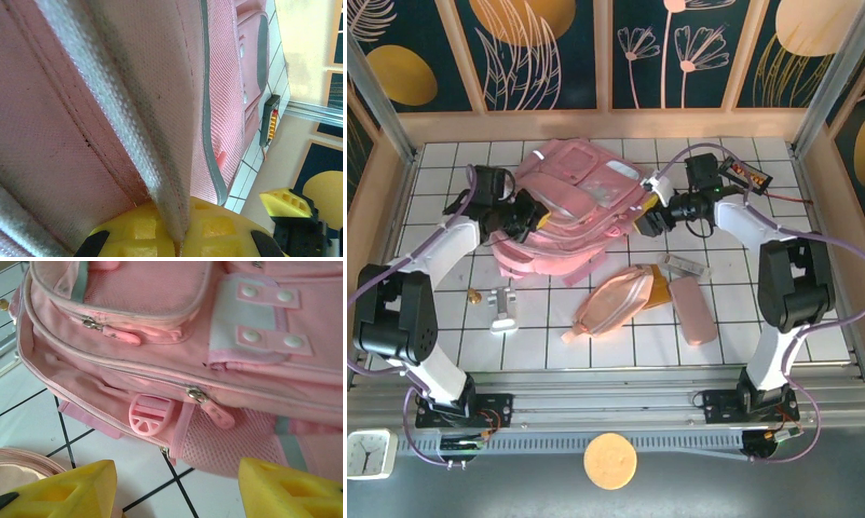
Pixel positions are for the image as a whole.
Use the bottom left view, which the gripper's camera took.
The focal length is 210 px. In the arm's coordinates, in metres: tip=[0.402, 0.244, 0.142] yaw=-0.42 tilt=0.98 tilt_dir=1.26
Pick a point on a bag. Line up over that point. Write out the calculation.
Bag: pixel (161, 293)
Spot straight below the gripper: (198, 490)
Error right in the picture: about -0.011 m
Error up in the picture: about 0.139 m
Picture right, in the arm's axes = (cos(yaw), sin(yaw)) = (cos(-0.42), sin(-0.42)) = (0.913, -0.408)
Picture up, in the arm's axes = (-sin(yaw), cos(yaw)) = (0.408, 0.913)
Move = error right * picture right + error up * picture up = -0.011 * (0.913, -0.408) + 0.139 * (0.408, 0.913) = (0.047, 0.131) m
New position = tip + move = (0.402, 0.244) + (0.047, 0.131) = (0.449, 0.375) m
Length of the move = sqrt(0.047^2 + 0.131^2) = 0.139 m
Lined up before the move (within 0.02 m)? 0.139 >= 0.02, so no
